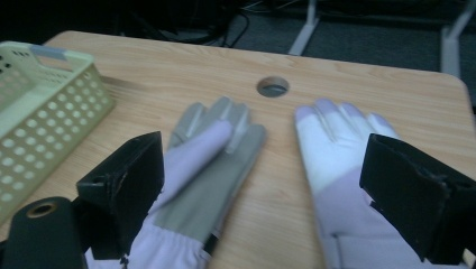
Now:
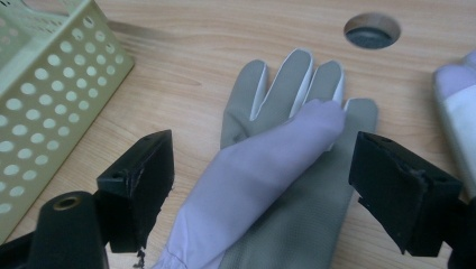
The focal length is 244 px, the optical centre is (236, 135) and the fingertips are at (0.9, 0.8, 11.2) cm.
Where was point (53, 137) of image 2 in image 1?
[51, 149]
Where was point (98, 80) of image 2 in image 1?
[88, 113]
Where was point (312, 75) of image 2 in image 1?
[229, 111]
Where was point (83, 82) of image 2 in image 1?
[78, 113]
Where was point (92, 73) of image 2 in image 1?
[85, 108]
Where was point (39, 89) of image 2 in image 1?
[49, 115]
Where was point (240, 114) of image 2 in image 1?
[181, 133]
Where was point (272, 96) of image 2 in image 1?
[203, 123]
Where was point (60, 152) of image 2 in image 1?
[53, 161]
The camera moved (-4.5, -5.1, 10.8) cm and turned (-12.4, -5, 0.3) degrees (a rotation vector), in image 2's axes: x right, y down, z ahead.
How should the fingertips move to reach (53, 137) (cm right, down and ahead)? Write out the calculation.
Match in image 1: (51, 149)
Lens distortion: small
With the camera's turn undone = (51, 149) rotated by (12.4, 5, -0.3) degrees = (81, 97)
Disparity in y = 97 − 137 = -40 px
Pixels from centre = 97 − 135 = -38 px
Depth = (focal length × move down − pixels from centre × move ahead) ÷ disparity = (244 × (-5.1) − (-38) × 10.8) ÷ (-40) = (-1244.4 − (-410.4)) ÷ (-40) = -834 ÷ (-40) = 20.9 cm
Right of the camera ≈ -15.9 cm
Down from the camera ≈ 0.2 cm
Offset = (right, down, depth) − fingertips = (-15.9, 0.2, 20.9) − (0.9, 0.8, 11.2) = (-16.8, -0.6, 9.7) cm
Between the fingers? no
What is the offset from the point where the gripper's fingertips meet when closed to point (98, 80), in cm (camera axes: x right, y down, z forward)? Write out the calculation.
Match in image 1: (88, 113)
Lens distortion: small
With the camera's turn undone = (88, 113) rotated by (12.4, 5, -0.3) degrees = (110, 61)
Disparity in y = 61 − 80 = -19 px
Pixels from centre = 61 − 135 = -74 px
Depth = (focal length × move down − pixels from centre × move ahead) ÷ disparity = (244 × (-5.1) − (-74) × 10.8) ÷ (-19) = (-1244.4 − (-799.2)) ÷ (-19) = -445.2 ÷ (-19) = 23.4 cm
Right of the camera ≈ -13.4 cm
Down from the camera ≈ -5.3 cm
Offset = (right, down, depth) − fingertips = (-13.4, -5.3, 23.4) − (0.9, 0.8, 11.2) = (-14.3, -6.1, 12.2) cm
Between the fingers? no
